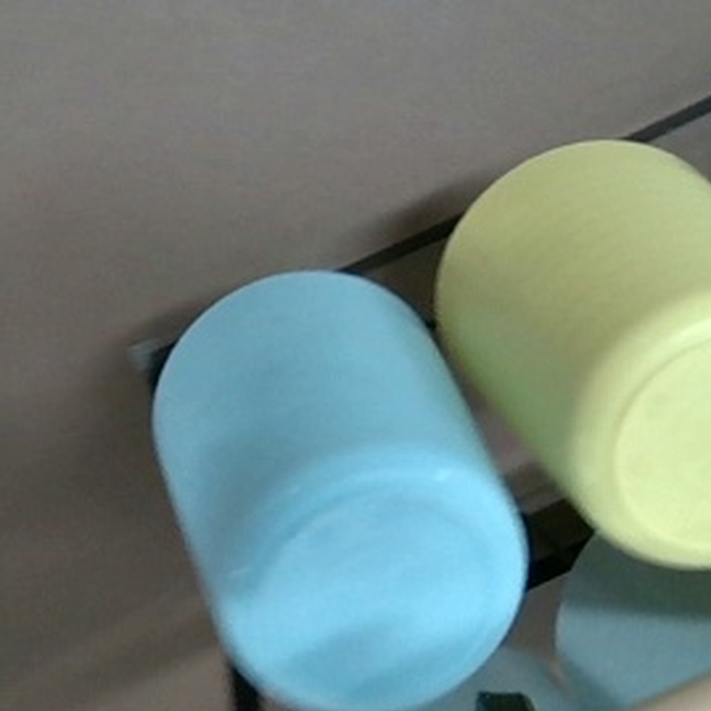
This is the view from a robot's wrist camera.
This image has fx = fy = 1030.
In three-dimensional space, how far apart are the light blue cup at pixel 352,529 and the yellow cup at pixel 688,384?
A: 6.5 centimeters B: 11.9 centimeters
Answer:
A
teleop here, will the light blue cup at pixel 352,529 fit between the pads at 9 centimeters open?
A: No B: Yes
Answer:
B
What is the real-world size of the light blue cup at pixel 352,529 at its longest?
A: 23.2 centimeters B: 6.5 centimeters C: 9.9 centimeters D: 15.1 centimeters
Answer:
C
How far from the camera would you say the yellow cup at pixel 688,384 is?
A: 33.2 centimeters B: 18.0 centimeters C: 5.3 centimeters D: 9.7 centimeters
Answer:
B
